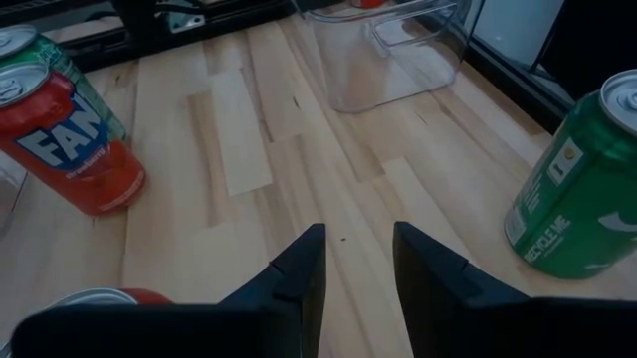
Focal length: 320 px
If a cursor moved straight across the picture from left to right, would it pass the red can at (x=56, y=140) before the green can at (x=571, y=217)? yes
If the green can at (x=571, y=217) were moved slightly leftward in the frame, would it get farther from the red can at (x=56, y=140) in the image? no
